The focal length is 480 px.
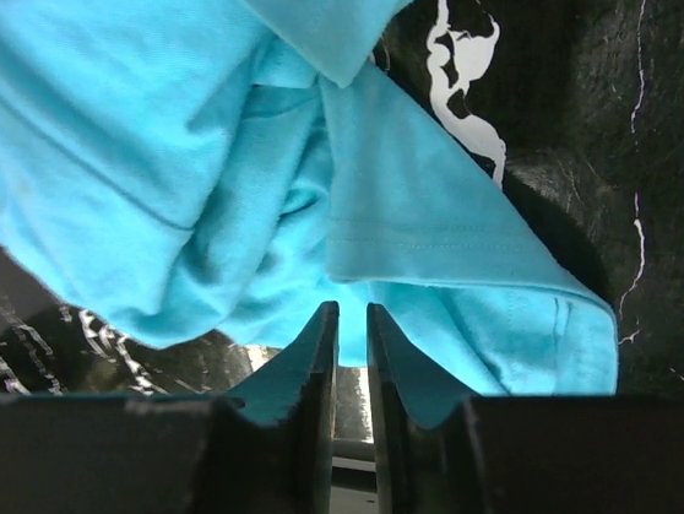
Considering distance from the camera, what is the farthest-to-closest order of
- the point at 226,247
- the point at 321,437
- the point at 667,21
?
the point at 226,247
the point at 667,21
the point at 321,437

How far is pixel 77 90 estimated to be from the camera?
0.14 m

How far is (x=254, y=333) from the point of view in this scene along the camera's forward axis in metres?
0.23

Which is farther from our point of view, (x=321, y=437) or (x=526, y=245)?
(x=526, y=245)

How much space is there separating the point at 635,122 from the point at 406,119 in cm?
7.5

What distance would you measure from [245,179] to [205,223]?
26mm

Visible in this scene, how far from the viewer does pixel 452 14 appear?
0.497 ft

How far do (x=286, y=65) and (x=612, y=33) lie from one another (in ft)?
0.33

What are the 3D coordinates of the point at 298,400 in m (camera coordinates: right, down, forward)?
(-0.007, 0.022, 0.076)

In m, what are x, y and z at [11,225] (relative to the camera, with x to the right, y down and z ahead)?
(-0.130, -0.013, 0.190)

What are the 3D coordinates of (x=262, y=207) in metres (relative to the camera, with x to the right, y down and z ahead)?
(-0.028, -0.017, 0.168)

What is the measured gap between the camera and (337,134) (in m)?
0.15

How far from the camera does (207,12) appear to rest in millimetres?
128

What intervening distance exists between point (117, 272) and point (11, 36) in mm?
78

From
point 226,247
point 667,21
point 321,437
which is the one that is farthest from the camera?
point 226,247

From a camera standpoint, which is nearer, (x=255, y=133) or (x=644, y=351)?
(x=255, y=133)

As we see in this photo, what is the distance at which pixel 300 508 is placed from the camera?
6.6 cm

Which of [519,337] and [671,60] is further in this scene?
[519,337]

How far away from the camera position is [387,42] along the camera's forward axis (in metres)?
0.16

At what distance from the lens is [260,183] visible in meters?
0.16

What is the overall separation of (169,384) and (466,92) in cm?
24.0

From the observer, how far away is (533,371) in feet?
0.63

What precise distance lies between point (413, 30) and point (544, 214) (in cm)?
8.1
